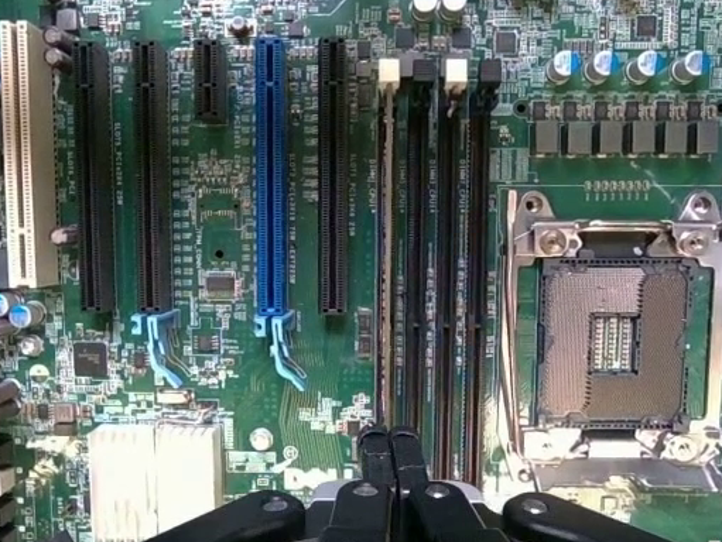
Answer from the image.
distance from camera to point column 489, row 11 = 187 mm
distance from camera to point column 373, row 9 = 187 mm
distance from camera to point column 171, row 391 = 194 mm
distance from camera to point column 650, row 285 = 190 mm
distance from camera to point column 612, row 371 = 192 mm
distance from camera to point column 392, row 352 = 192 mm
